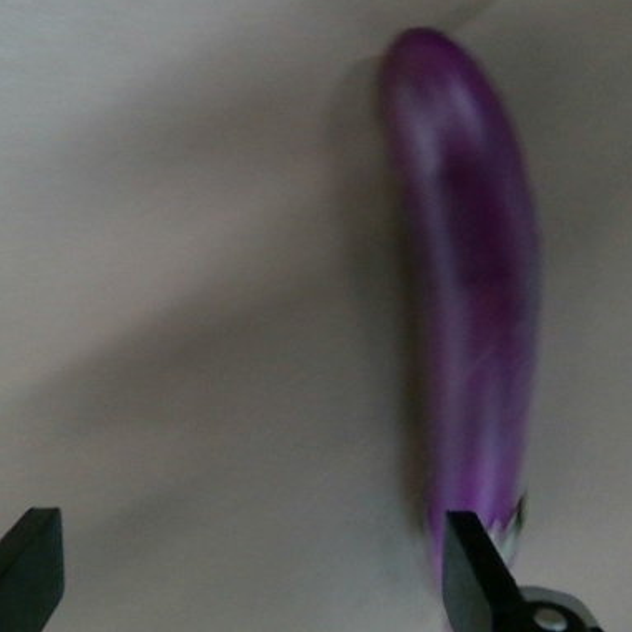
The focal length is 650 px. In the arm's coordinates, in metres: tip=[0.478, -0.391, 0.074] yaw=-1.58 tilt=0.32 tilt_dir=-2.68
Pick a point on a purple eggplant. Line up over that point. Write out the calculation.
Purple eggplant: at (458, 158)
Where the gripper would land: (234, 369)
Offset right in the picture ≈ 0.070 m
Offset up in the picture ≈ 0.081 m
Picture right, in the arm's axes = (cos(yaw), sin(yaw)) = (cos(-1.58), sin(-1.58)) = (-0.009, -1.000)
Picture up, in the arm's axes = (-sin(yaw), cos(yaw)) = (1.000, -0.009)
Move = offset right * picture right + offset up * picture up = 0.070 * (-0.009, -1.000) + 0.081 * (1.000, -0.009) = (0.080, -0.071) m
New position = tip + move = (0.478, -0.391) + (0.080, -0.071) = (0.558, -0.462) m
Distance to move = sqrt(0.080^2 + (-0.071)^2) = 0.107 m
Lined up already (within 0.02 m)? 0.107 >= 0.02, so no
